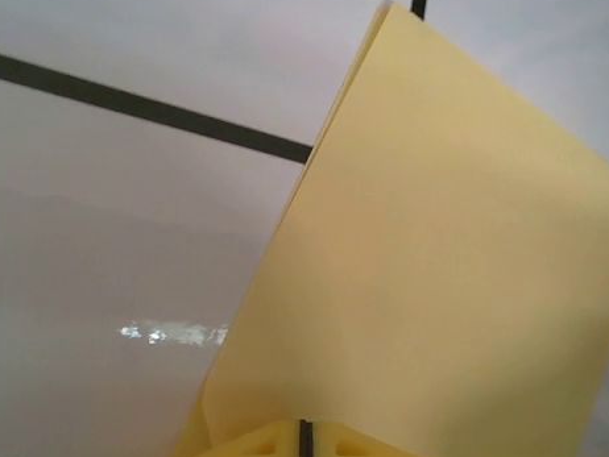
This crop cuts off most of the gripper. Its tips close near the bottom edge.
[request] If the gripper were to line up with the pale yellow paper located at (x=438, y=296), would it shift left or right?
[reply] right
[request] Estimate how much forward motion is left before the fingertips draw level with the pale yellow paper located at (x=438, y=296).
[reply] 3.0 cm
